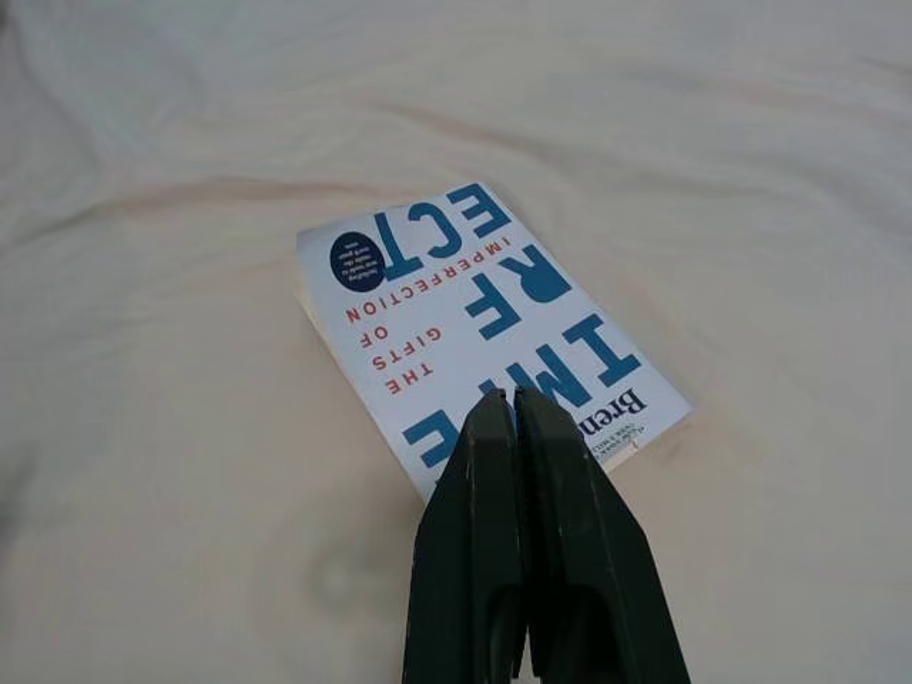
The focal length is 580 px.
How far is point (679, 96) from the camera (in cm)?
40.5
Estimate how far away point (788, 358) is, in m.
0.31
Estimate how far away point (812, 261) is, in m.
0.33
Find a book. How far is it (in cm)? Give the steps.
Location: (438, 302)
Edge pixels: (368, 409), (569, 274)
Size in the image = √((569 − 368)² + (409 − 274)²) = 242 px
Actual size ≈ 13.9 cm
Distance = focal length × actual size ÷ size in the image = 580 × 13.9 ÷ 242 = 33.3 cm
